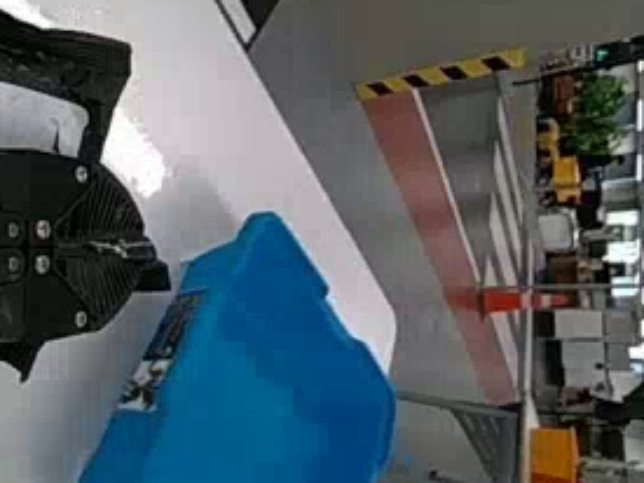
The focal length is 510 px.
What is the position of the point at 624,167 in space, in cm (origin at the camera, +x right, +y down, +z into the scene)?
(557.1, -136.5, 953.9)

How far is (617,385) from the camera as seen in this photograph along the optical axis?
24.368 ft

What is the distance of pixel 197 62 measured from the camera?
423 mm

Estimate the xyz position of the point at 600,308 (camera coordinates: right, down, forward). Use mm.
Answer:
(4052, 976, 7497)

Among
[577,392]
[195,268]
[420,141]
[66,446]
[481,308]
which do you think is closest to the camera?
[66,446]

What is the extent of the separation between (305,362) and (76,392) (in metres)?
0.231

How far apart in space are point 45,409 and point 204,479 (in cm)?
16.5

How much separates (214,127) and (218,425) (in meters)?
0.252

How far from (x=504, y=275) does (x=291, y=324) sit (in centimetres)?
594.6

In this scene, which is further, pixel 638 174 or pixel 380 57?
pixel 638 174

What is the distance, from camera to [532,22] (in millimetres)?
2150

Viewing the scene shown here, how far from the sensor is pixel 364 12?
2.290 metres

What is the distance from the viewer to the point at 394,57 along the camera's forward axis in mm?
2423

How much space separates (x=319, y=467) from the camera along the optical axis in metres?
0.533

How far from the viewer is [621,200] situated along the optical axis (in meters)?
9.421

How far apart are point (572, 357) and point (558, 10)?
6.686 metres

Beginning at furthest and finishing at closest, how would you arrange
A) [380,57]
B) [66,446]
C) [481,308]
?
[481,308]
[380,57]
[66,446]

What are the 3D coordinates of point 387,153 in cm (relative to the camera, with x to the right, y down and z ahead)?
(37.8, -51.2, 297.9)

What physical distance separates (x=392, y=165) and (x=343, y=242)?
2494 mm

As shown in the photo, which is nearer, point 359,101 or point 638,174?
point 359,101

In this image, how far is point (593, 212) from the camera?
9476 mm

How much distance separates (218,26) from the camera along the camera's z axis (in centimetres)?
44.9

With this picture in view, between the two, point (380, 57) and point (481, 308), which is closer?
point (380, 57)
